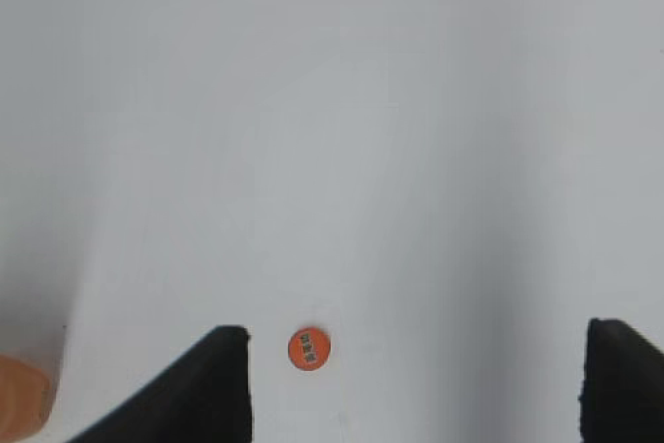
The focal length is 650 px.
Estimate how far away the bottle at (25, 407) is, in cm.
43.6
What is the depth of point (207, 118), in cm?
51.5
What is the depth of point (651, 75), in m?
0.541
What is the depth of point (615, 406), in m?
0.105
